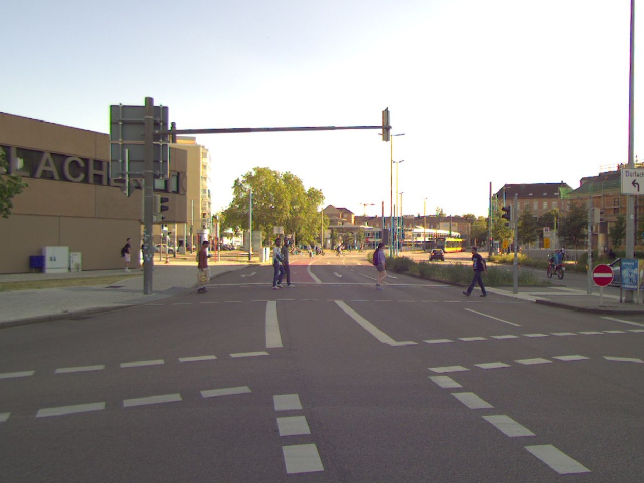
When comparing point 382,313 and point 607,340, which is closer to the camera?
point 607,340

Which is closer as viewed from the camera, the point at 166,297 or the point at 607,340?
the point at 607,340

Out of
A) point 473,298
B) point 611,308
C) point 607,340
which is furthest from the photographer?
point 473,298

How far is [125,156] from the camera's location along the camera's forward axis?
17533mm

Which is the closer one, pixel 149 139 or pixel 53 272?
pixel 149 139

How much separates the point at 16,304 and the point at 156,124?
7.12 m

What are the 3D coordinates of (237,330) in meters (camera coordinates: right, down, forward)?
(-1.46, 1.48, 8.97)

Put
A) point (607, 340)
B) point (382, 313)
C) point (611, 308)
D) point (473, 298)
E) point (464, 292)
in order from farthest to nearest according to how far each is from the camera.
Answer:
1. point (464, 292)
2. point (473, 298)
3. point (611, 308)
4. point (382, 313)
5. point (607, 340)

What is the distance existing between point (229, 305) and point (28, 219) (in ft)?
62.7

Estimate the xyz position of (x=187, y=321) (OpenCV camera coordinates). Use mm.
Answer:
(-2616, 1504, 10255)

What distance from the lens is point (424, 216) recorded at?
7097 cm

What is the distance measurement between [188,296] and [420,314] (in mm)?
7313

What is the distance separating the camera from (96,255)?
29.9 meters

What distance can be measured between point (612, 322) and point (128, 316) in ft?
34.0

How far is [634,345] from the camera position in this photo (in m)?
7.68

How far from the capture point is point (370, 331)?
8815mm

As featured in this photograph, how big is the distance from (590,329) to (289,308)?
6415 mm

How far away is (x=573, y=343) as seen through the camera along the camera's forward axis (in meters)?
7.86

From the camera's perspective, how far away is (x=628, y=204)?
7511 cm

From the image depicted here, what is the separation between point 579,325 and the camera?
32.3ft

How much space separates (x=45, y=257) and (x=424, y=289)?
65.7 feet

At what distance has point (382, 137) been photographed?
18.1 metres

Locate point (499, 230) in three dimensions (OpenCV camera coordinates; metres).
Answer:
(22.67, -1.38, 62.90)
